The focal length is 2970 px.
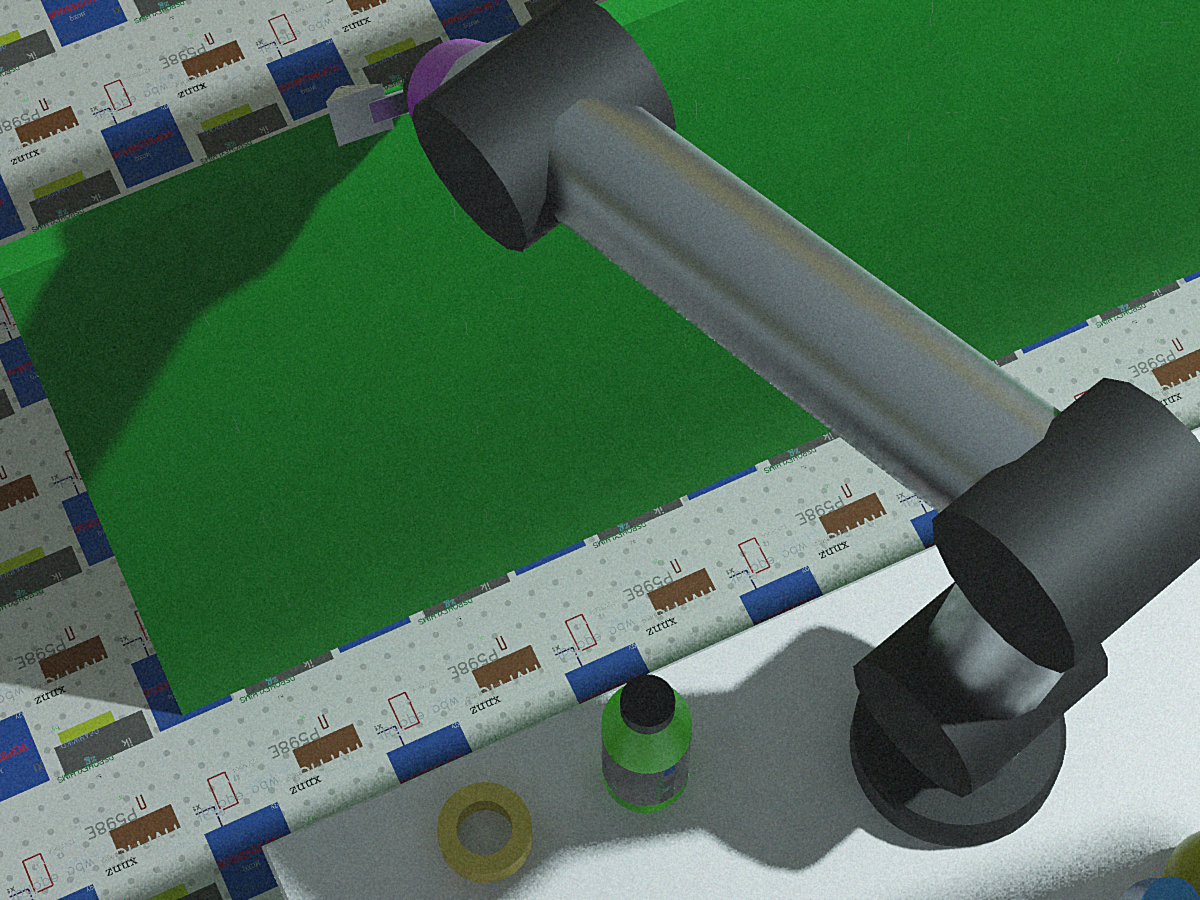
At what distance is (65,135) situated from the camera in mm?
2667

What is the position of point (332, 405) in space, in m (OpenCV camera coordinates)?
(-0.186, -0.031, 2.060)

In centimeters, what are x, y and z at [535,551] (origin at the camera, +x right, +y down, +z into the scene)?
(-5.4, 8.5, 248.2)

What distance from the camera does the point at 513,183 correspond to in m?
1.485

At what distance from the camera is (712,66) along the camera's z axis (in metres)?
1.874

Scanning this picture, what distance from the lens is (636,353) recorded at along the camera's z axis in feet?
7.269

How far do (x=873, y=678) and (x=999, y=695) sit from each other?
9.5 centimetres

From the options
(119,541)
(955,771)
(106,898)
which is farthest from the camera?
(106,898)

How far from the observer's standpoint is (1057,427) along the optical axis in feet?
4.410

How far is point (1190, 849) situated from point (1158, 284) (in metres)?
1.024

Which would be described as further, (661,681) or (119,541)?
(119,541)

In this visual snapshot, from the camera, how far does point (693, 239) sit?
4.727ft

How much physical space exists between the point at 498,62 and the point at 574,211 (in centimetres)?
8.8

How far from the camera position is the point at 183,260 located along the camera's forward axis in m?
1.790

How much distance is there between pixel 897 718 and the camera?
1597mm

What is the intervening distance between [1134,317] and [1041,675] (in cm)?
116.6

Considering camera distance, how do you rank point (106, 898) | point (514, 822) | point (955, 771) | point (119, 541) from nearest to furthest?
point (955, 771)
point (514, 822)
point (119, 541)
point (106, 898)

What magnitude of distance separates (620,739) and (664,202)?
1.074 feet

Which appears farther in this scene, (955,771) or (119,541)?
(119,541)

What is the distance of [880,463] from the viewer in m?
1.394

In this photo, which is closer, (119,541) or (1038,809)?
(1038,809)

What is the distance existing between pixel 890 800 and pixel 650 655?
801 mm

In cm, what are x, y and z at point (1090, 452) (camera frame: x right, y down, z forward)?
(21.9, 0.1, 132.2)
